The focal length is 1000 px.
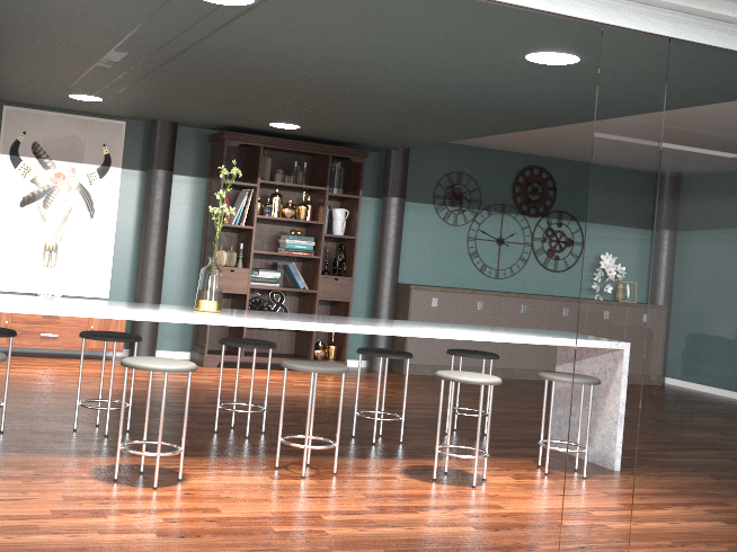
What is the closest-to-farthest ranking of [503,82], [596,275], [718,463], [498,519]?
[596,275]
[718,463]
[498,519]
[503,82]

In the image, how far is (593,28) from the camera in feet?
13.2

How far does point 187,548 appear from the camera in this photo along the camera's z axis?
341 cm

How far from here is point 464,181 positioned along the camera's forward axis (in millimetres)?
9825

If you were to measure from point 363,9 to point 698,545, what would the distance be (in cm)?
237

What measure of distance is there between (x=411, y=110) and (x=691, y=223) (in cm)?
335

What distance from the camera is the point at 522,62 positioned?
4785mm

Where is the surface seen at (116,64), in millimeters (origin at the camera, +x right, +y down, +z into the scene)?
(-1487, -1247, 5793)

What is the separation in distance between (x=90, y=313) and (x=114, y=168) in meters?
4.29

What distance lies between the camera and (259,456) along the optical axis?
4.99 metres

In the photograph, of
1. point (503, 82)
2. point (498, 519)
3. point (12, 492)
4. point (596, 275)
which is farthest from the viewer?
point (503, 82)

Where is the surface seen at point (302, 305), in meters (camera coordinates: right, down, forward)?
(-0.59, 0.27, 9.00)

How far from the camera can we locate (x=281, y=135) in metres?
8.72

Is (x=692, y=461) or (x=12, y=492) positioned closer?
(x=692, y=461)

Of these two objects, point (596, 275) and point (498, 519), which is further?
point (498, 519)

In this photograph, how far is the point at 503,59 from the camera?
4741 mm

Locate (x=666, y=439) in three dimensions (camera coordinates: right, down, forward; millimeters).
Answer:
(1024, 562, 3518)

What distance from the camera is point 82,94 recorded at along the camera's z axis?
716 cm

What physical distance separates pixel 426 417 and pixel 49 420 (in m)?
2.55

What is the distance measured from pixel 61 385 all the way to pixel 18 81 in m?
2.13

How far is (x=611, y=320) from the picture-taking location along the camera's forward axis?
3.41 m

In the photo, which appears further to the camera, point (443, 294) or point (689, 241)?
point (443, 294)

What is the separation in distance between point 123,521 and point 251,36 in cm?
231
